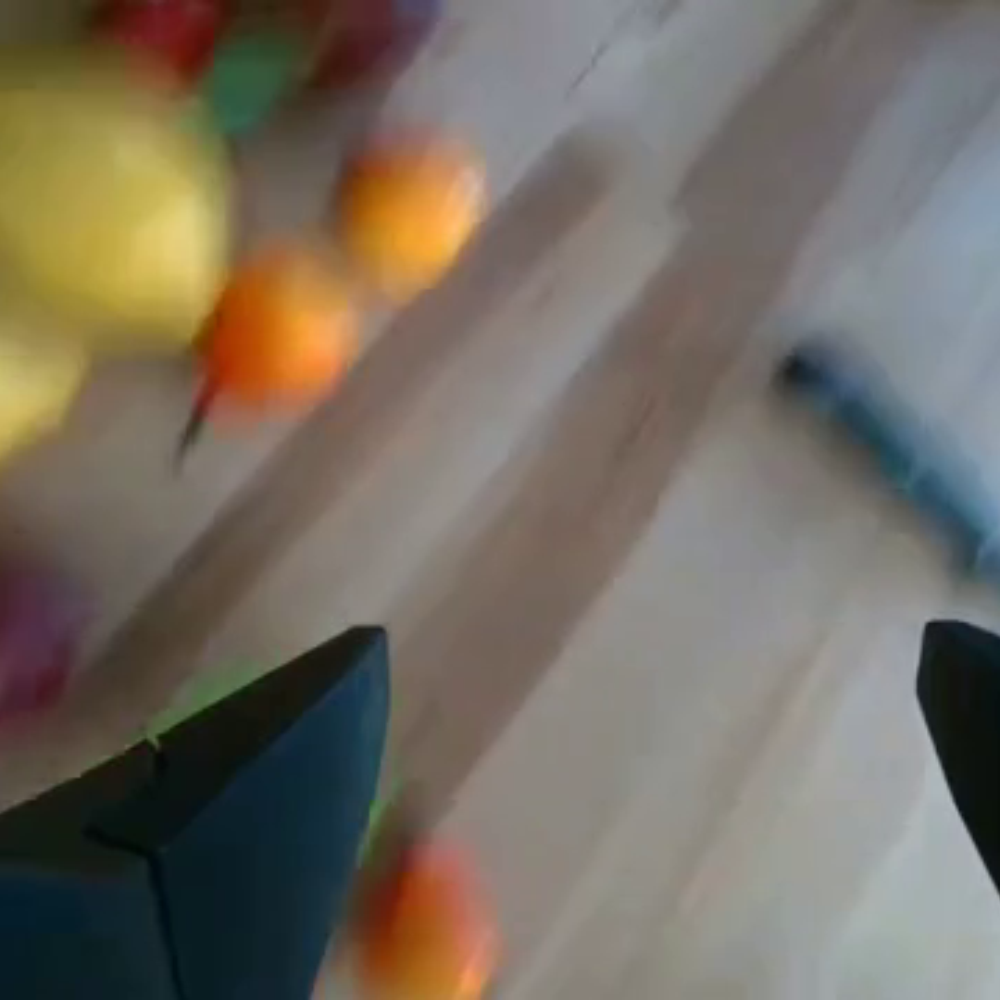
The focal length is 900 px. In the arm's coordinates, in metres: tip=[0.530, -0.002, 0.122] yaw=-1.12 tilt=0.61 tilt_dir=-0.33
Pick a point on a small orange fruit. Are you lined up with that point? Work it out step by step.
Small orange fruit: pixel (412, 195)
Where the gripper would land, going straight down: (411, 603)
Error right in the image ≈ -0.009 m
Error up in the image ≈ 0.090 m
Image right, in the arm's axes = (cos(yaw), sin(yaw)) = (cos(-1.12), sin(-1.12)) = (0.436, -0.900)
Image up, in the arm's axes = (-sin(yaw), cos(yaw)) = (0.900, 0.436)
Move = error right × image right + error up × image up = -0.009 × (0.436, -0.900) + 0.090 × (0.900, 0.436) = (0.077, 0.047) m
Target = tip + move = (0.530, -0.002) + (0.077, 0.047) = (0.607, 0.045) m
Length of the move = √(0.077² + 0.047²) = 0.090 m
Lined up (within 0.02 m)? 0.090 ≥ 0.02, so no
